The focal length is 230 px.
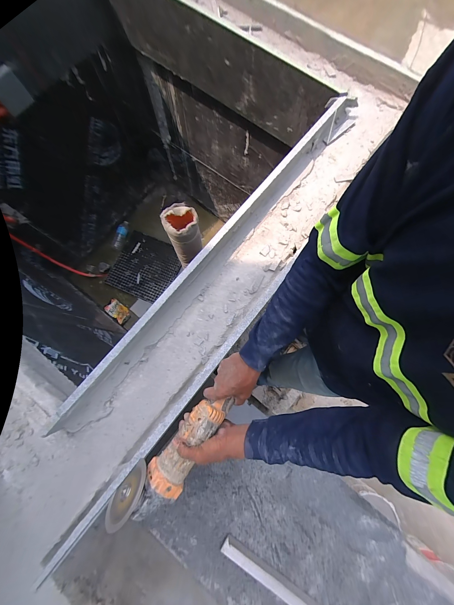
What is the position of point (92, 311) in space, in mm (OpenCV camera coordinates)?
(-869, 61, 1454)

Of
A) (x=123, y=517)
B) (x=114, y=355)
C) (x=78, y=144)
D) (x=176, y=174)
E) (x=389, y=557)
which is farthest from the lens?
(x=176, y=174)

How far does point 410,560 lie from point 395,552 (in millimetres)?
124

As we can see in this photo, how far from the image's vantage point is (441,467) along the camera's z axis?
0.716 feet

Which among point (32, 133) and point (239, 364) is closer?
point (239, 364)

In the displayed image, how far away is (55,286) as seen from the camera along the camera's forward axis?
4.469 ft

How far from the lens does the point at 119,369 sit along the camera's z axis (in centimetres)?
55.9

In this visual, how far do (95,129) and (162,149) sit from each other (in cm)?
43.8

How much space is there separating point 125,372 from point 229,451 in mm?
307

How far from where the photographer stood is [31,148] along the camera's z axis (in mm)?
1030

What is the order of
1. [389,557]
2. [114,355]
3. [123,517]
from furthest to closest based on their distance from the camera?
[389,557] → [114,355] → [123,517]

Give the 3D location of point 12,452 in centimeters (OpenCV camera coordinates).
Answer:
(-49.1, 34.5, 51.7)

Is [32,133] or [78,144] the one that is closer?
[32,133]

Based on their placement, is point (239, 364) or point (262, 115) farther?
point (262, 115)

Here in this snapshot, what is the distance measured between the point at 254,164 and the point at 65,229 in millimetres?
1218

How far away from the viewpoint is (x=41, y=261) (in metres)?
1.401

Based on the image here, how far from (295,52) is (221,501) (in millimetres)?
1482

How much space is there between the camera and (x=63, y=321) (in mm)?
1002

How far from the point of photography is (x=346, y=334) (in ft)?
1.232

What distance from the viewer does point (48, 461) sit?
1.675 ft

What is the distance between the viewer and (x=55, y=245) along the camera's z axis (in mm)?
1429

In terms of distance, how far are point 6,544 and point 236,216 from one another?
0.887 meters

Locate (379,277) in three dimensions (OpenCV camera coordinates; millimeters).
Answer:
(181, -30, 267)
